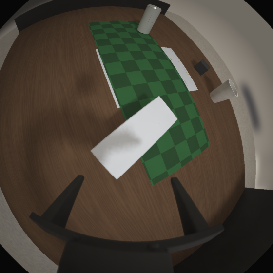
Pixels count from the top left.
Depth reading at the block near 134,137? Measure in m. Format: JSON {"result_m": 0.166}
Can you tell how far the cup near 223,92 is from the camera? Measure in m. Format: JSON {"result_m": 0.271}
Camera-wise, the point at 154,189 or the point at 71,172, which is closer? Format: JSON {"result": "point at 71,172"}
